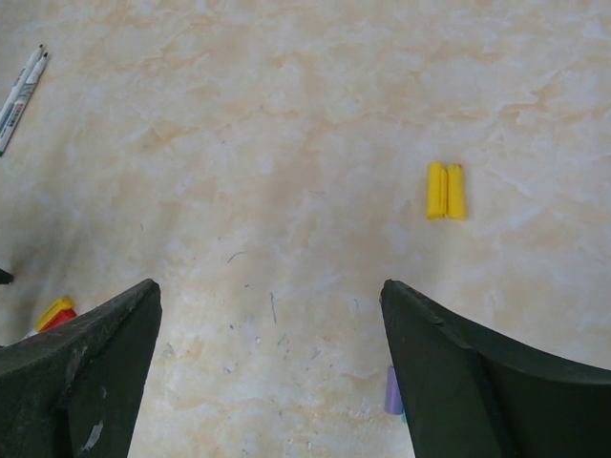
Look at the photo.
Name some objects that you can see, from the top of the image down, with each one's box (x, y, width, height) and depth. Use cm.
yellow marker: [427, 162, 21, 57]; 30.0 cm
yellow marker: [447, 164, 20, 56]; 29.4 cm

